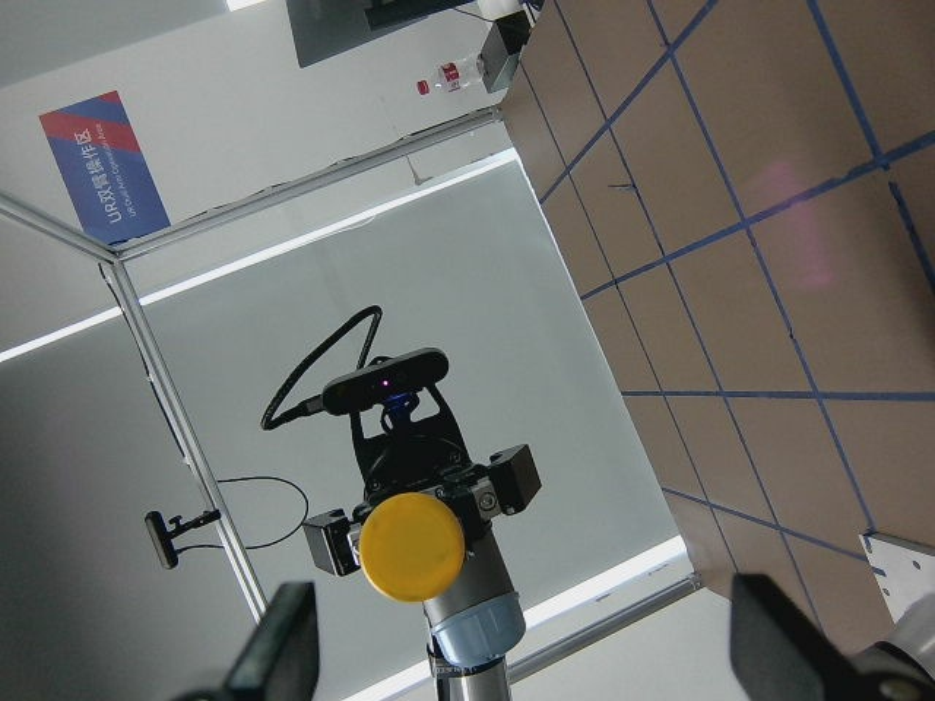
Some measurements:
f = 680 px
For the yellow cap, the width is 3.8 centimeters.
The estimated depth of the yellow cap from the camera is 24.8 centimeters.
